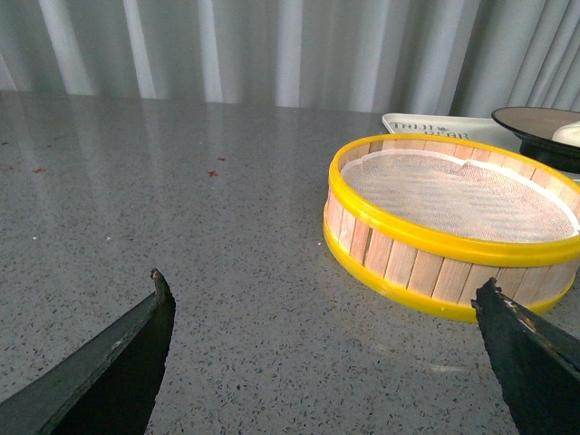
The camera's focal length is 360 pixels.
Does the round wooden steamer basket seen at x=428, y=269 lie closer than 35cm to the tips of the claw? -> yes
